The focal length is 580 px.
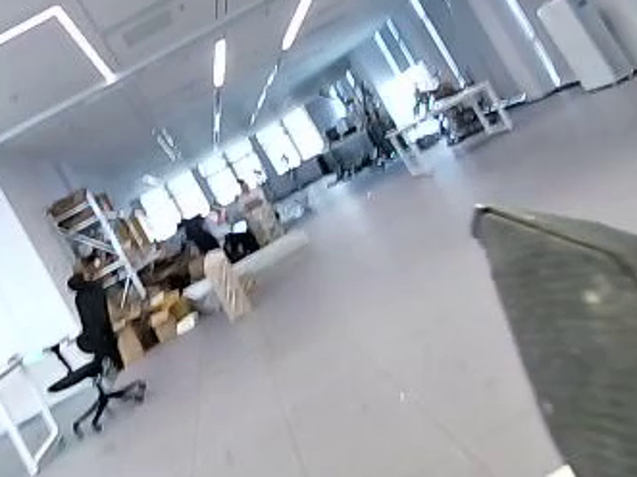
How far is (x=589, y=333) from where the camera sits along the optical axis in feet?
0.245

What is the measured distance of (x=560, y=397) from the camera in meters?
0.082

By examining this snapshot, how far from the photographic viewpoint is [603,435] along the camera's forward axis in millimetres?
74

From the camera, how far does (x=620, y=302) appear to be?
0.069m
